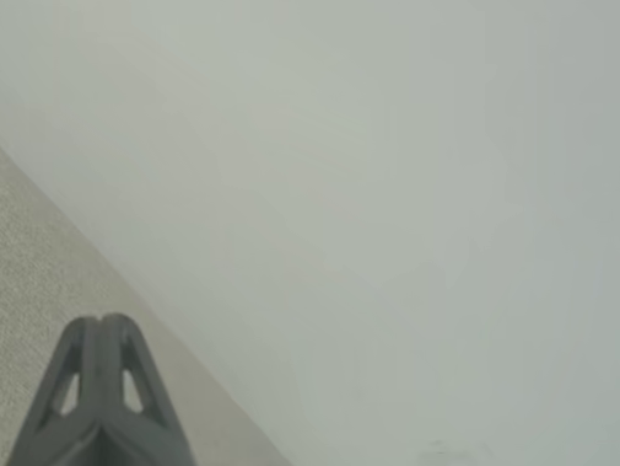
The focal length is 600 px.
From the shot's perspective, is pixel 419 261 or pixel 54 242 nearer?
pixel 54 242

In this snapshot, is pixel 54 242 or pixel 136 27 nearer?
pixel 54 242

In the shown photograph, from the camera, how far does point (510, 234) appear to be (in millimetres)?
744

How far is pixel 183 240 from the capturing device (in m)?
0.66

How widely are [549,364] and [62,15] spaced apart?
706 millimetres

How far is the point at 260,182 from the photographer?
64.8 centimetres

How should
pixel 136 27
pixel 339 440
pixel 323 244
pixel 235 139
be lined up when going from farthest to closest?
pixel 339 440
pixel 323 244
pixel 235 139
pixel 136 27

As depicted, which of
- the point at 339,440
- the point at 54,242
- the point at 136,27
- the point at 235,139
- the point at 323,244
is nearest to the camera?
the point at 54,242

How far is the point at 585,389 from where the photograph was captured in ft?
2.89

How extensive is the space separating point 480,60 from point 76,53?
1.240ft

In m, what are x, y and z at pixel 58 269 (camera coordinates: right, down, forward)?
(-0.148, 0.020, 0.342)

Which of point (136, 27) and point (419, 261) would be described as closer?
point (136, 27)

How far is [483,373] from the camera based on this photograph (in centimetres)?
83.4

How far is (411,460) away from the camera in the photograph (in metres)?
0.89

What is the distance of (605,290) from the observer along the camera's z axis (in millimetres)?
809

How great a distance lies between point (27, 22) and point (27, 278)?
0.33 metres

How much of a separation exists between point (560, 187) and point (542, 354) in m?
0.23

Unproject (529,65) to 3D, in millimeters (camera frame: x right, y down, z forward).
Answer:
(198, -155, 658)

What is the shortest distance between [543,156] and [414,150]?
0.438 feet

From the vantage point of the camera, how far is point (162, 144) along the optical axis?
60.4cm

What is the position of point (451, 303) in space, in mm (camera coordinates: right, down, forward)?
(159, 83, 772)

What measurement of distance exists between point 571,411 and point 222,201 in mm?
566

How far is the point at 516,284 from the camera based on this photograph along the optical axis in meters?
0.78
